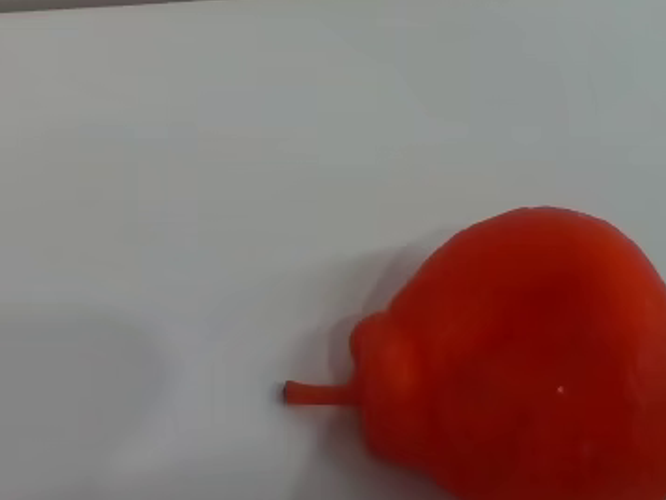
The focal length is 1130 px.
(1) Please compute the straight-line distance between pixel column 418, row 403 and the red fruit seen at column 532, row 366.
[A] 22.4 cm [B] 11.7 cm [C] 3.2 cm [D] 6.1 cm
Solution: [C] 3.2 cm
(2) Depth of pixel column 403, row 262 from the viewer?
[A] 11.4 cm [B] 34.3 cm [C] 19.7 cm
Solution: [B] 34.3 cm
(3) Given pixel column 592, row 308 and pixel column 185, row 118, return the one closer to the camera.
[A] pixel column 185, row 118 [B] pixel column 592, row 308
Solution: [B] pixel column 592, row 308
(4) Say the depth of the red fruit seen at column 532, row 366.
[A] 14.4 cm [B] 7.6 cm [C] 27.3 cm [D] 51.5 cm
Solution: [C] 27.3 cm
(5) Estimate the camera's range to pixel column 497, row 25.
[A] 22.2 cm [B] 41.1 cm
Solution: [B] 41.1 cm
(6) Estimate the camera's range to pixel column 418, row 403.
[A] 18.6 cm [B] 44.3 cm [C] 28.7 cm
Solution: [C] 28.7 cm
